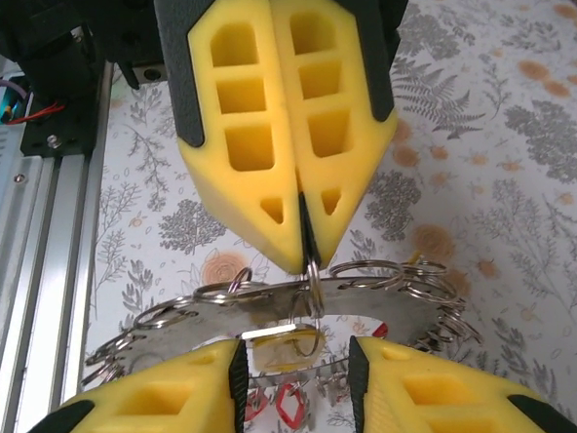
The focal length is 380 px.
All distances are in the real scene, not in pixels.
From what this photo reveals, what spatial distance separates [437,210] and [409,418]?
348 millimetres

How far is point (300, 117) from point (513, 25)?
2.074ft

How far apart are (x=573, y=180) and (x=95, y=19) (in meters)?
0.469

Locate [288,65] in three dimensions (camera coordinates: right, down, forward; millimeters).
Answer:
(0, -35, 88)

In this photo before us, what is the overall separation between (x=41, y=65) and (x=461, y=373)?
45.6 centimetres

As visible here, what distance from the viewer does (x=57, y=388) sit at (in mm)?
287

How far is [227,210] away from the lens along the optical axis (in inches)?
3.57

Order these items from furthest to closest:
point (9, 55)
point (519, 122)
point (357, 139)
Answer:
point (519, 122)
point (9, 55)
point (357, 139)

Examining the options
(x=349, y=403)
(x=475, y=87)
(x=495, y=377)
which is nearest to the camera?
(x=495, y=377)

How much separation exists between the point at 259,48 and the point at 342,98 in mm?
22

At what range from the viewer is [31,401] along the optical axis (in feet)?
0.925

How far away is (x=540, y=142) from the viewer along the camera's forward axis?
0.430 metres

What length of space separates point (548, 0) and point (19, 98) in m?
0.781

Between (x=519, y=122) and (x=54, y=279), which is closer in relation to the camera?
(x=54, y=279)

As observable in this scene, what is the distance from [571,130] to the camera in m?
0.443

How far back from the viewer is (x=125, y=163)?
0.398 meters

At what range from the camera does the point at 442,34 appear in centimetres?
53.6

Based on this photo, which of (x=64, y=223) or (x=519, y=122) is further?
(x=519, y=122)

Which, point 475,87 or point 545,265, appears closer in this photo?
point 545,265

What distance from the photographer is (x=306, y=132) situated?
88 mm

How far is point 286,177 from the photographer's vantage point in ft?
0.282

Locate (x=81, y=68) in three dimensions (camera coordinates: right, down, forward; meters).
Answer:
(-0.225, -0.160, 0.410)

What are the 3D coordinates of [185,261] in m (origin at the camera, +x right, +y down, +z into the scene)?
(-0.092, 0.040, 0.342)
